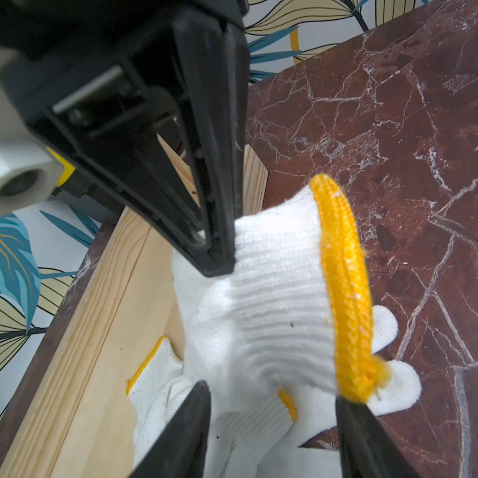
**can u tell if the raised cuff @ (x=339, y=290) is left or right of gripper**
The side of the gripper that the raised cuff @ (x=339, y=290) is on is the right.

